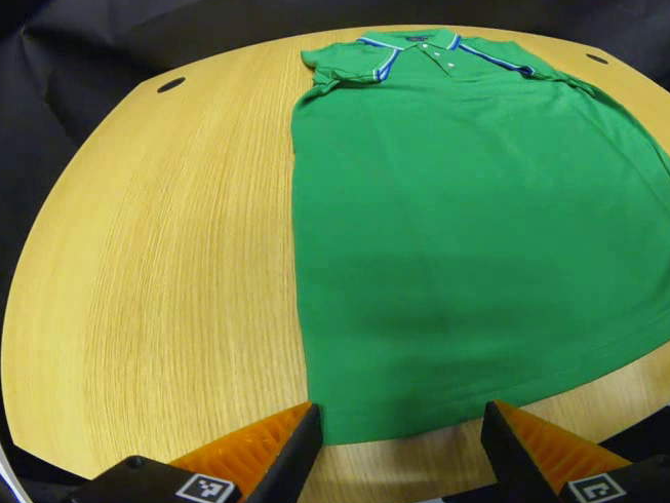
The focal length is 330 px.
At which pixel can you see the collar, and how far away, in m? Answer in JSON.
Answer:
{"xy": [410, 39], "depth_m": 0.391}

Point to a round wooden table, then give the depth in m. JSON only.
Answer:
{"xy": [164, 256], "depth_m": 0.223}

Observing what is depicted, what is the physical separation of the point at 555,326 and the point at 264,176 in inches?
9.21

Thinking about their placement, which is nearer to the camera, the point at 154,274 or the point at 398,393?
the point at 398,393

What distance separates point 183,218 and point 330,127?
14.8 centimetres

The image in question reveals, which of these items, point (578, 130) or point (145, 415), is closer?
point (145, 415)

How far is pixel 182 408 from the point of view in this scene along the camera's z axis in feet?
0.520

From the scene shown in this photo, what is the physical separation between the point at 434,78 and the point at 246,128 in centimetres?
20.5

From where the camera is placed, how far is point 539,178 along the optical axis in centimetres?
20.3

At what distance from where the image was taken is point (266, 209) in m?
0.228

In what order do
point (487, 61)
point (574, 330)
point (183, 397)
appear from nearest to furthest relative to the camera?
1. point (574, 330)
2. point (183, 397)
3. point (487, 61)

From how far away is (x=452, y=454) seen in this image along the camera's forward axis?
125 millimetres

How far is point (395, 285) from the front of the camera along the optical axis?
0.177 meters

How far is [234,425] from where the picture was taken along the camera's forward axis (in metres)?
0.150

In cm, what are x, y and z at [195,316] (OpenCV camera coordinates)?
(-9.0, 4.3, 19.0)

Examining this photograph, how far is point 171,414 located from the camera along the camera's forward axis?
0.515 feet

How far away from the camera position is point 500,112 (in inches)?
9.99

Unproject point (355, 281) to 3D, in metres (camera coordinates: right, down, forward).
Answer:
(0.011, 0.019, 0.183)

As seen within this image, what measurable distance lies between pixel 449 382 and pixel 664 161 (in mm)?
354
